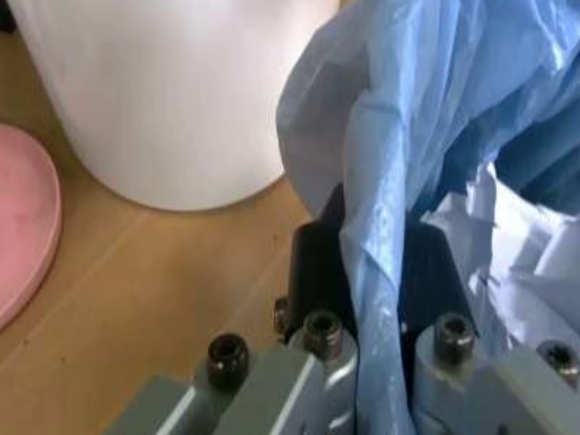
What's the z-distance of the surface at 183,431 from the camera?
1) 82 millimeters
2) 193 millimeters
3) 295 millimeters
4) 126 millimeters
1
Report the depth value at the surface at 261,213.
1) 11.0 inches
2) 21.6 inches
2
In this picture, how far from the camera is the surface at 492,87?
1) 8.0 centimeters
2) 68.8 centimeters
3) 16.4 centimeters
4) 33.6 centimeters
3
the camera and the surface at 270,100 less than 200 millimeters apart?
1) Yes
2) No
2
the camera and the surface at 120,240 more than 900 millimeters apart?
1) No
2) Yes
1
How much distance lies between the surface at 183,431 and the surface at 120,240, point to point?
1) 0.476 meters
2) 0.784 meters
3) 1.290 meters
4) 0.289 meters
1
